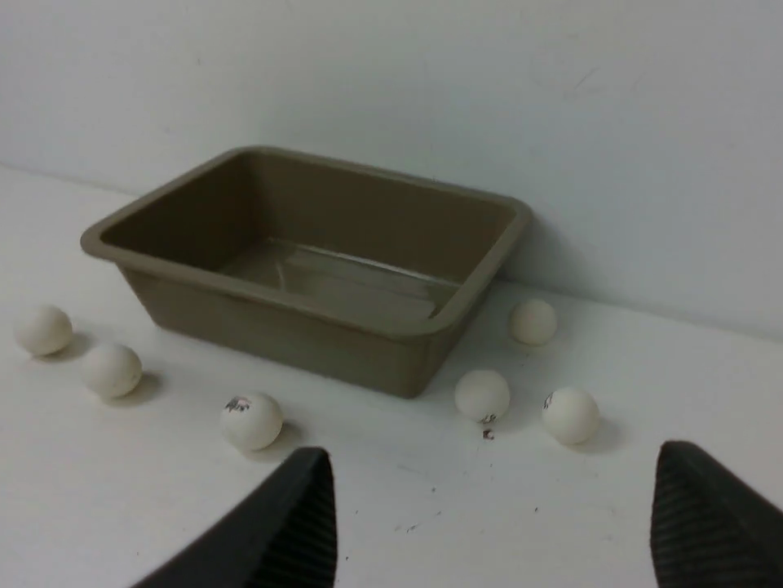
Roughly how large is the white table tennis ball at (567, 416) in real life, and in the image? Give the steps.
True span ≈ 3.9 cm
Opposite edges: (542, 416), (599, 416)
Apparent span = 599 − 542 = 57 px
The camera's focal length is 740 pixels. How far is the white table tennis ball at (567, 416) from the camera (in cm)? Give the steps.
Distance from the camera = focal length × true span / apparent span = 740 × 3.9 / 57 = 50.6 cm
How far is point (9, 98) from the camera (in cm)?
81.1
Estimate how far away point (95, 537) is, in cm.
44.4
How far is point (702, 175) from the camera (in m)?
0.592
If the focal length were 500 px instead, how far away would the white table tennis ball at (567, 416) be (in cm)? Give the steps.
Distance from the camera = focal length × true span / apparent span = 500 × 3.9 / 57 = 34.2 cm
